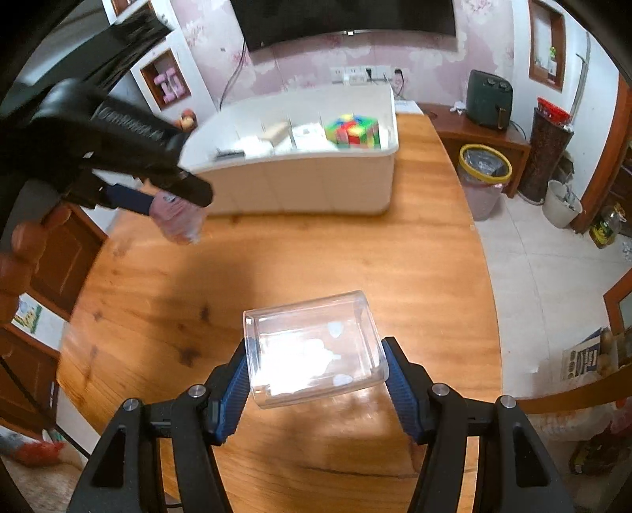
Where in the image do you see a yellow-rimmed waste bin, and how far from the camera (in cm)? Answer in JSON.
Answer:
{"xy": [484, 173], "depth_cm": 80.1}

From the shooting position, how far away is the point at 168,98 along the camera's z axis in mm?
991

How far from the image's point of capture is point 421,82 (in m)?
0.909

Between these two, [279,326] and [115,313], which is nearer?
[279,326]

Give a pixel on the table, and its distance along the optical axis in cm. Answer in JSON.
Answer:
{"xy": [316, 252], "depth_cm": 23.8}

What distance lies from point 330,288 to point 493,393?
0.168 metres

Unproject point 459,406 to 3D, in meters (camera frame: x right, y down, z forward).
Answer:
(0.045, 0.041, 0.061)

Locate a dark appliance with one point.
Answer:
(490, 98)

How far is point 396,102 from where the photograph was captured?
3.128 ft

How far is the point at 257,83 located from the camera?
3.371ft

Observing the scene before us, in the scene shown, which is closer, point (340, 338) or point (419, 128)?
point (340, 338)

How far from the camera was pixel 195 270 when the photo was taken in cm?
26.0

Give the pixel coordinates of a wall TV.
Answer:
[343, 15]

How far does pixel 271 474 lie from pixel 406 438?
105 millimetres

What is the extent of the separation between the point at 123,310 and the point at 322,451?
1.002 feet

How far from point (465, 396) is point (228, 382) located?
0.165m

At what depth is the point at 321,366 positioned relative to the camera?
96mm

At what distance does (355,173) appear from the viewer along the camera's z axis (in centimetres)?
20.1

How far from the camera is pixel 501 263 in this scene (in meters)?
0.852

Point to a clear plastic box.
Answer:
(311, 347)

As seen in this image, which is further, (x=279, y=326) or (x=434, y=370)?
(x=434, y=370)

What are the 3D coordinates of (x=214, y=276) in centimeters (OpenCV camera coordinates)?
(-11.4, -0.3, 24.8)
